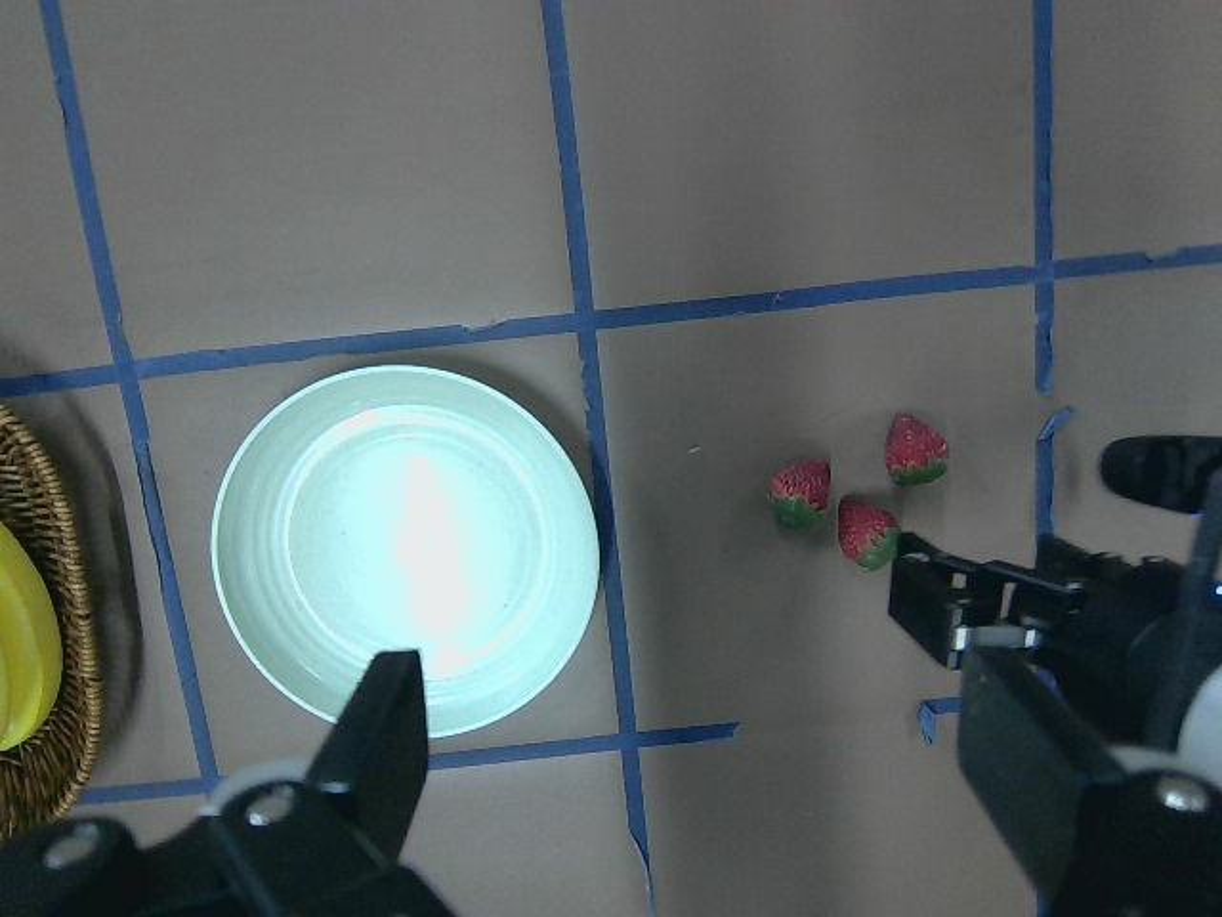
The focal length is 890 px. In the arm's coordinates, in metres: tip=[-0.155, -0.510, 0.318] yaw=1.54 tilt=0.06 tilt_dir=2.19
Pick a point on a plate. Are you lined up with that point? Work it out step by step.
Plate: at (401, 511)
Going straight down, the gripper lands at: (635, 426)
Offset right in the image: about -0.124 m
Offset up in the image: about -0.042 m
Image right, in the arm's axes = (cos(yaw), sin(yaw)) = (cos(1.54), sin(1.54)) = (0.031, 1.000)
Image up, in the arm's axes = (-sin(yaw), cos(yaw)) = (-1.000, 0.031)
Move = offset right * image right + offset up * image up = -0.124 * (0.031, 1.000) + (-0.042) * (-1.000, 0.031) = (0.038, -0.125) m
Target = tip + move = (-0.155, -0.510) + (0.038, -0.125) = (-0.117, -0.635) m
Distance to move = sqrt(0.038^2 + (-0.125)^2) = 0.131 m
Lined up (within 0.02 m)? 0.131 >= 0.02, so no
